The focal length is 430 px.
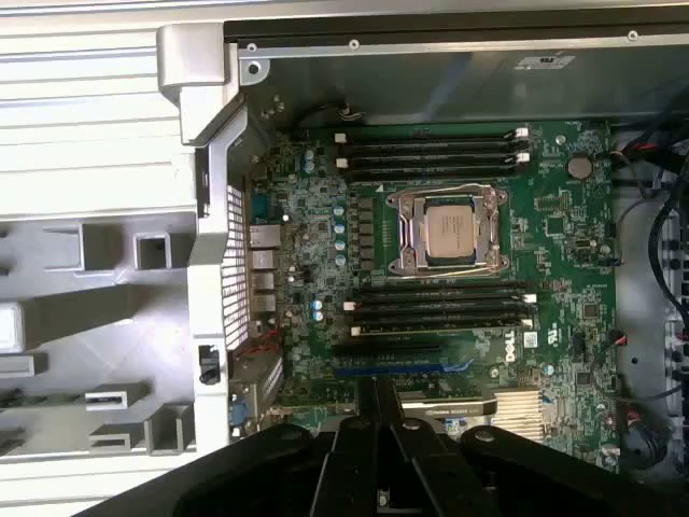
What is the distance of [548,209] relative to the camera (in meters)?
0.356

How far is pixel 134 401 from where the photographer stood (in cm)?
36.1

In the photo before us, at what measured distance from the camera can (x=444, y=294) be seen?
0.356 meters

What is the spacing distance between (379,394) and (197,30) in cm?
19.2

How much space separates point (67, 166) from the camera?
378 mm

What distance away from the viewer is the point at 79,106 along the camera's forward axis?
0.378 metres

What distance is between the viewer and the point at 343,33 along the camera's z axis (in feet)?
0.677

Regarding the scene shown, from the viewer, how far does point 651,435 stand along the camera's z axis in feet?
1.170

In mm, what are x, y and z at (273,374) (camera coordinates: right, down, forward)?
(-51, 81, 310)

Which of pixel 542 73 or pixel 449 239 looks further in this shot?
pixel 449 239

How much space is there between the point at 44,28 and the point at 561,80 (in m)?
0.433

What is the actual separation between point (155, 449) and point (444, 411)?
0.764ft

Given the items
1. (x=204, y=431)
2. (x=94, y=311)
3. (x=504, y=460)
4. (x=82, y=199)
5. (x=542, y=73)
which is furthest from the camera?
(x=82, y=199)

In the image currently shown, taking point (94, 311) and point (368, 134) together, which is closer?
point (94, 311)

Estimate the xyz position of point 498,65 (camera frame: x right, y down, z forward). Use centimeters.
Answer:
(9.1, -11.6, 24.6)

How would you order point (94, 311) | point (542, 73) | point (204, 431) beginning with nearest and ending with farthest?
1. point (204, 431)
2. point (542, 73)
3. point (94, 311)

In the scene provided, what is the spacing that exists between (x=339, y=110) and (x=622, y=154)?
24.1cm

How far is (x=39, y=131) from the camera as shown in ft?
1.242

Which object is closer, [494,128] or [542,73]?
[542,73]

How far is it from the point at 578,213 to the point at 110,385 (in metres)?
0.430

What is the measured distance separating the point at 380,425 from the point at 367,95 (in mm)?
242

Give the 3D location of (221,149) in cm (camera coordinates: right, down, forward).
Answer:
(-6.5, -6.0, 22.3)

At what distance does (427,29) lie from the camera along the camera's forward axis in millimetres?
205
